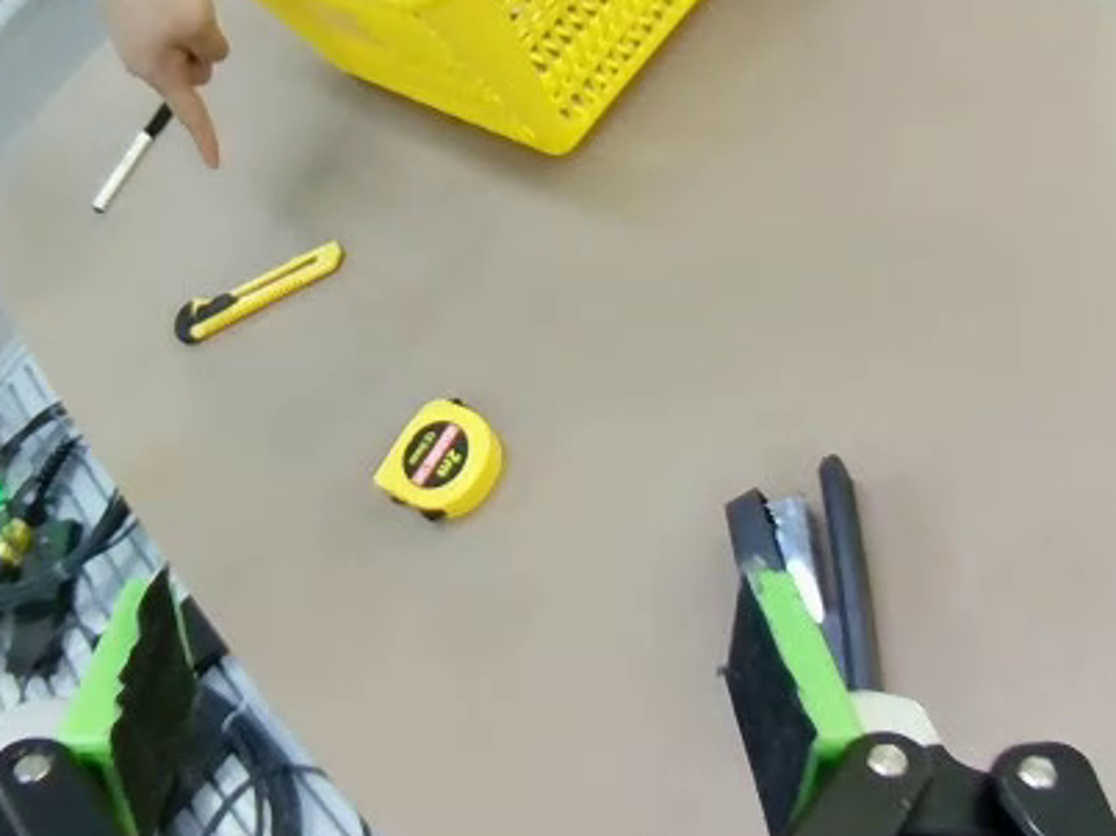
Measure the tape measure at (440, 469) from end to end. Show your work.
Physical span: about 5.7 cm
Edges: (416, 507), (477, 415)
Span in the image = sqrt((477 - 416)^2 + (507 - 415)^2) = 110 px
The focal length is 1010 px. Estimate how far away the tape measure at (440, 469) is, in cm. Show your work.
Depth = focal length * physical span / span in the image = 1010 * 5.7 / 110 = 52.3 cm
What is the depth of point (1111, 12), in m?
0.469
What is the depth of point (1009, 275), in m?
0.432
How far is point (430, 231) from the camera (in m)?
0.651
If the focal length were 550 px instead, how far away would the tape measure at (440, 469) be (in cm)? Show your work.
Depth = focal length * physical span / span in the image = 550 * 5.7 / 110 = 28.5 cm
